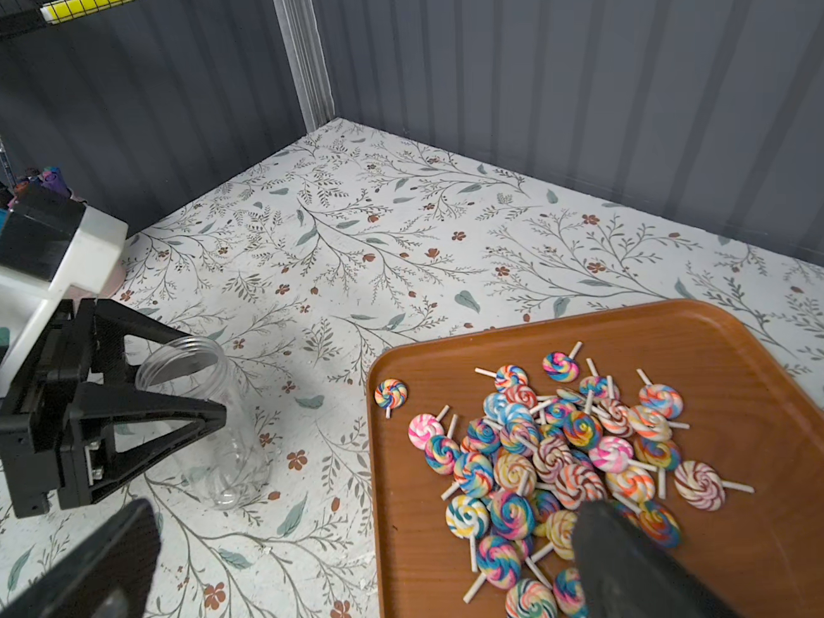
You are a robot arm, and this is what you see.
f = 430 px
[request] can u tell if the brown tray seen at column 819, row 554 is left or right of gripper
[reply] right
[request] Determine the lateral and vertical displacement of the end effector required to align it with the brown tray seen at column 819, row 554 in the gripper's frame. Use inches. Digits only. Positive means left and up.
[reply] [-9.9, -5.8]
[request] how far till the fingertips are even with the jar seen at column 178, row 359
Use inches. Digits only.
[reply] 6.5
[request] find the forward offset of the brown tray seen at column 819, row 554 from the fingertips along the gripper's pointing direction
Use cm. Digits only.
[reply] 9.1
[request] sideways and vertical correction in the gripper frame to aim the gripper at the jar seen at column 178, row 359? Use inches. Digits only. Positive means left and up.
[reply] [5.1, -3.1]
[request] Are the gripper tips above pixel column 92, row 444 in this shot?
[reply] no
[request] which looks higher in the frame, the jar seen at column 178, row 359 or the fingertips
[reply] the jar seen at column 178, row 359
